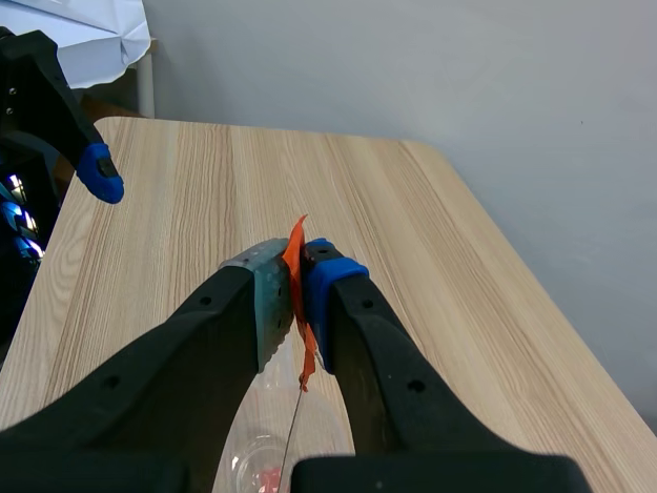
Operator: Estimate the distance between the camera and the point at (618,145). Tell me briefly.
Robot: 66.7 centimeters or so.
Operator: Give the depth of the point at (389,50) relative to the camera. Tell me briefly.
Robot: Roughly 71.6 centimeters from the viewpoint.
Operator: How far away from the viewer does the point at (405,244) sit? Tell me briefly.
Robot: It's roughly 55.7 centimeters from the lens.
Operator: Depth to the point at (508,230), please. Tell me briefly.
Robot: Looks like 82.6 centimeters.
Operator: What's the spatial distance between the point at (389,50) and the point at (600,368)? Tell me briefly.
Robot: 58.5 centimeters or so.
